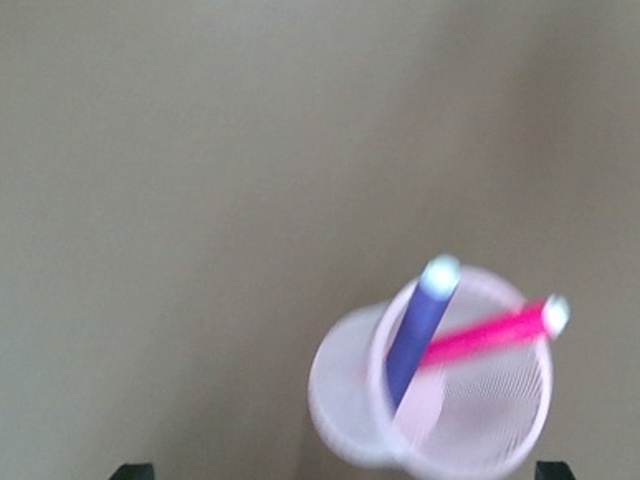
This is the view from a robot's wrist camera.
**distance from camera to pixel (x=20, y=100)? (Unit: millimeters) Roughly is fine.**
341

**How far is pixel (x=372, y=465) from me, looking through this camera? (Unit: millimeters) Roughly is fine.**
352

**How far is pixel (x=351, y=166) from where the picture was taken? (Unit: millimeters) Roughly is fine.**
395

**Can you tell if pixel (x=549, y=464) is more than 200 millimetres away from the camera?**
No

